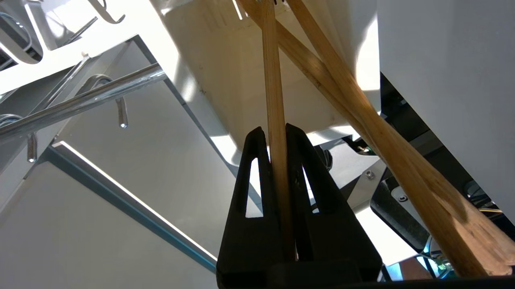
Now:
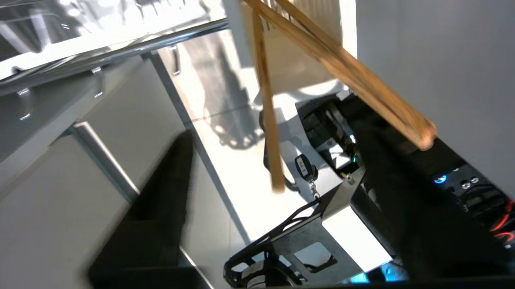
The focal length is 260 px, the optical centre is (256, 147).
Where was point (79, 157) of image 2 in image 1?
[63, 183]
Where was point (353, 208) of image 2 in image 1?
[373, 209]
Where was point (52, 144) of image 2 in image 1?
[27, 177]
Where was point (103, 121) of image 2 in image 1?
[86, 132]
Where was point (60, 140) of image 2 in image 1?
[36, 169]
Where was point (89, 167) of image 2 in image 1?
[77, 191]
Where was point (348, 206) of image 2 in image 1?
[368, 208]
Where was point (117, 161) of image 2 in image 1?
[110, 173]
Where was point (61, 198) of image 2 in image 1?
[49, 236]
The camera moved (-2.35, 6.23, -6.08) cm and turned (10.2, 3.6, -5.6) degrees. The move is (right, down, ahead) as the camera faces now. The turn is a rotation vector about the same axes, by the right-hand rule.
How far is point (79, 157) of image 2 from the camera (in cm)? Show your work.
Same point in image 1: (63, 183)
Lens distortion: small
Without the rotation = (63, 183) rotated by (-10.2, -3.6, 5.6) degrees = (23, 213)
Shift in x = 23 − 79 = -56 px
Pixels from centre = 23 − 256 = -233 px
Depth = (focal length × move right − pixels from centre × move ahead) ÷ shift = (260 × (-2.35) − (-233) × (-6.08)) ÷ (-56) = (-611 − 1416.64) ÷ (-56) = -2027.64 ÷ (-56) = 36.2 cm
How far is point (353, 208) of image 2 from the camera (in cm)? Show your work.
Same point in image 1: (373, 209)
Lens distortion: small
Without the rotation = (373, 209) rotated by (-10.2, -3.6, 5.6) degrees = (352, 269)
Shift in y = 269 − 208 = 61 px
Pixels from centre = 269 − 147 = 122 px
Depth = (focal length × move down − pixels from centre × move ahead) ÷ shift = (260 × 6.23 − 122 × (-6.08)) ÷ 61 = (1619.8 − (-741.76)) ÷ 61 = 2361.56 ÷ 61 = 38.7 cm
